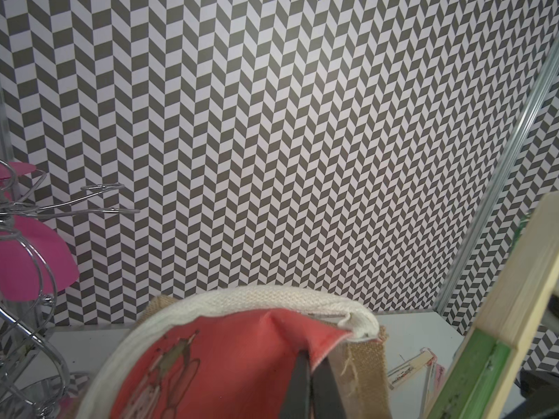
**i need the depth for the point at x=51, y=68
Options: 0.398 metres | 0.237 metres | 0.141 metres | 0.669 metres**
0.398 metres

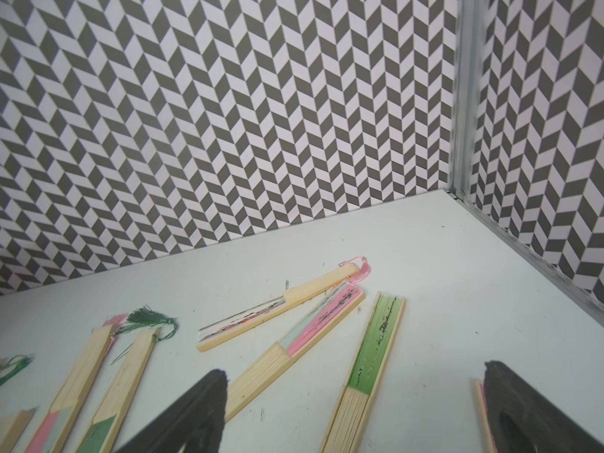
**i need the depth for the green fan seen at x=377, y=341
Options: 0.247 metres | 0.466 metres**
0.247 metres

